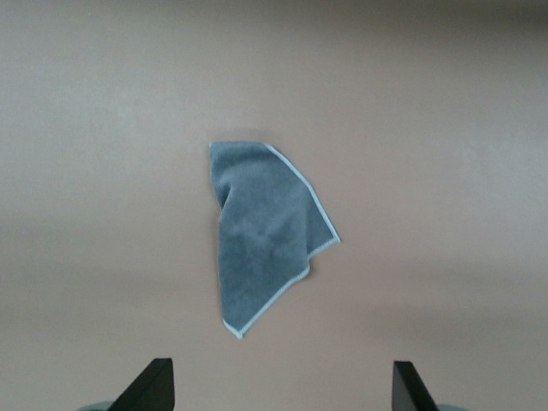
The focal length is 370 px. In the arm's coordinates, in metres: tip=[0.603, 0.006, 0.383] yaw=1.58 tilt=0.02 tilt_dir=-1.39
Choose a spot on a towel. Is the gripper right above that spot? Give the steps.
Towel: pixel (275, 226)
Where the gripper would land: (305, 242)
Error right in the picture: about -0.043 m
Error up in the picture: about 0.025 m
Picture right, in the arm's axes = (cos(yaw), sin(yaw)) = (cos(1.58), sin(1.58)) = (-0.009, 1.000)
Picture up, in the arm's axes = (-sin(yaw), cos(yaw)) = (-1.000, -0.009)
Move = error right * picture right + error up * picture up = -0.043 * (-0.009, 1.000) + 0.025 * (-1.000, -0.009) = (-0.025, -0.043) m
Target = tip + move = (0.603, 0.006) + (-0.025, -0.043) = (0.578, -0.037) m
Length of the move = sqrt((-0.025)^2 + (-0.043)^2) = 0.050 m
Lined up (within 0.02 m)? 0.050 >= 0.02, so no
